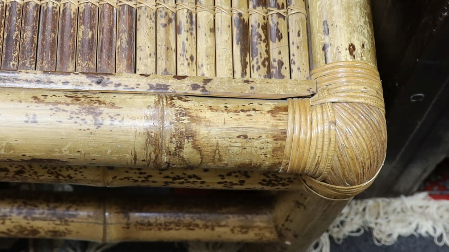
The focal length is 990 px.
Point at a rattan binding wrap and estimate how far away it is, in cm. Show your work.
Position in the image: (338, 131)
Edges: (325, 197), (351, 61)
Span in pixels = √((351 − 325)² + (197 − 61)²) = 138 px
Real span ≈ 11.0 cm
Depth = focal length × real span / span in pixels = 990 × 11.0 / 138 = 78.9 cm
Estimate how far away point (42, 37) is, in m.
0.832
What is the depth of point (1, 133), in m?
0.771
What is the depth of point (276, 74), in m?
0.826
